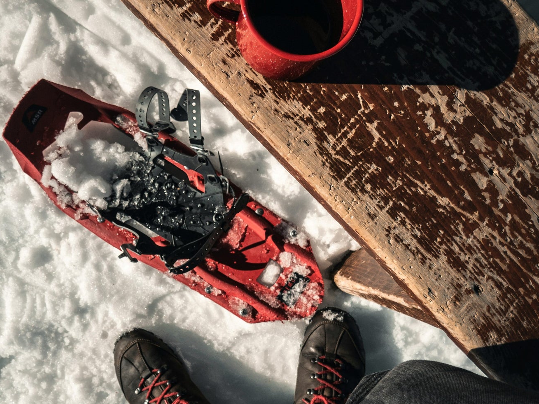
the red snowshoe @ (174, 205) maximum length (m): 0.477
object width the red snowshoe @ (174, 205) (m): 0.174
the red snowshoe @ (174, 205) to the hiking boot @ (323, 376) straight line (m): 0.329
